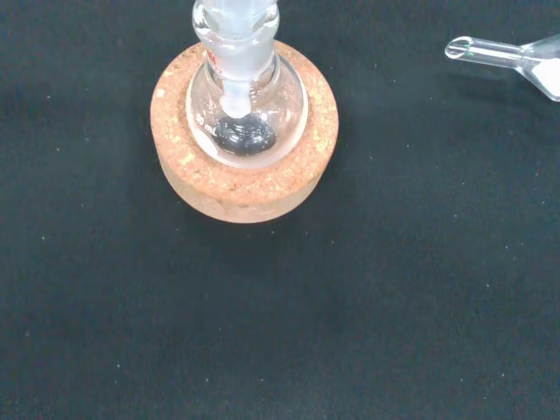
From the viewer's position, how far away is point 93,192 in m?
0.232

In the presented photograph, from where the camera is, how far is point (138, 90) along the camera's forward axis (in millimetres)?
250

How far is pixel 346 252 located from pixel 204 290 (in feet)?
0.213

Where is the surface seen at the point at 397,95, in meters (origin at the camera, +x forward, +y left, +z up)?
(0.268, -0.058, 0.058)

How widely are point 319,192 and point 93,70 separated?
0.392 feet

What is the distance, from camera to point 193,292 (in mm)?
224

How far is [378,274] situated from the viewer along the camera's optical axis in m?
0.237

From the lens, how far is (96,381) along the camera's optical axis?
208 mm

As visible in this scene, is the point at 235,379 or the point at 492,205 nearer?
the point at 235,379

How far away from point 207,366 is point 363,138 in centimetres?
12.7

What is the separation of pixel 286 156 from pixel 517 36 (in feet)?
0.523

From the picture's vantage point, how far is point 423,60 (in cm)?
27.7

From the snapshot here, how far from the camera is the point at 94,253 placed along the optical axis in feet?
0.733

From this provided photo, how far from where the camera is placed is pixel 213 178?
215 millimetres

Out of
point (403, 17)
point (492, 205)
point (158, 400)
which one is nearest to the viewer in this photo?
point (158, 400)

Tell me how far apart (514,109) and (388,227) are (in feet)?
0.313

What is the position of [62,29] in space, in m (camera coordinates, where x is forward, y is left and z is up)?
(0.255, 0.104, 0.086)

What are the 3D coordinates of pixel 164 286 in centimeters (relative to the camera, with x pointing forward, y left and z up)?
(22.3, 4.9, -3.2)

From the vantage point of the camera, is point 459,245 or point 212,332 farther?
point 459,245

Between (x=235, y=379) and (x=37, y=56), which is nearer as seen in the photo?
(x=235, y=379)

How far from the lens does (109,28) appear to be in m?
0.259

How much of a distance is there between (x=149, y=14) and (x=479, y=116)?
0.564 ft

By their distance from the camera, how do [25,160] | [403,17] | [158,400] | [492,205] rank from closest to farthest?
[158,400] < [25,160] < [492,205] < [403,17]
